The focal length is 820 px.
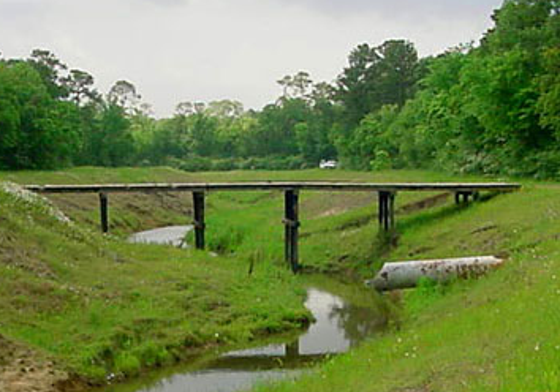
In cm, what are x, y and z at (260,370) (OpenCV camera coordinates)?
(-54, 473, 2194)

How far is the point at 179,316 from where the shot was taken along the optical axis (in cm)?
2629

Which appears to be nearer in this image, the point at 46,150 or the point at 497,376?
the point at 497,376

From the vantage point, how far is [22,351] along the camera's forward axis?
70.1 feet

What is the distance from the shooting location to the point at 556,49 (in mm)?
51949

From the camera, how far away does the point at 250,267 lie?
35.5 metres

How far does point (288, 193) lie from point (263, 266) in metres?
6.33

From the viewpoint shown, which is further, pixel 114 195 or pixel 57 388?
pixel 114 195

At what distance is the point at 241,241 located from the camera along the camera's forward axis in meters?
50.7

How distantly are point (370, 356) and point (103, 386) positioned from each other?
311 inches

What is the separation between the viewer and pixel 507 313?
1603 cm

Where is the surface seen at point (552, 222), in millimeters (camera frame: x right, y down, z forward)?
(10808, 1061, 32626)

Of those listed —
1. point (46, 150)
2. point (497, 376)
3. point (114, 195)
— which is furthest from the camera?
point (46, 150)

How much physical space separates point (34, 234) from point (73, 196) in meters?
29.7

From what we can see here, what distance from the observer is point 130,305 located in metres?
26.5

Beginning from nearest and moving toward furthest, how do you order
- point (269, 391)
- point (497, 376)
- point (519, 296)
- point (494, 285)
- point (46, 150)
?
point (497, 376), point (269, 391), point (519, 296), point (494, 285), point (46, 150)

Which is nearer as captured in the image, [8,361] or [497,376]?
[497,376]

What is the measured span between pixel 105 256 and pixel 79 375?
1227 centimetres

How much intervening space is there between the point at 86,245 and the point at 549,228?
720 inches

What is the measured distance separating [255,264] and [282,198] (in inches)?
1390

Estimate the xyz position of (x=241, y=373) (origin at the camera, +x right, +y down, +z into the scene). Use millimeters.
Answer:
(-1041, 4778, 21745)

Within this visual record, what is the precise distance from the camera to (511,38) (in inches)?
2484

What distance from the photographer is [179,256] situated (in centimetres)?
3565
